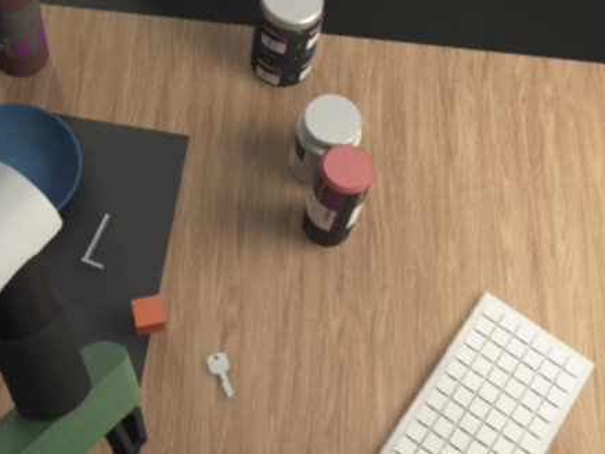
the block at pixel (148, 314) depth (from camera) (centimetres) = 92
the point at (15, 414) to the block at pixel (148, 314) dist (centimetres) = 25
the point at (15, 414) or the point at (69, 280) farther away = point at (69, 280)
depth to the point at (514, 415) (centimetres) = 94
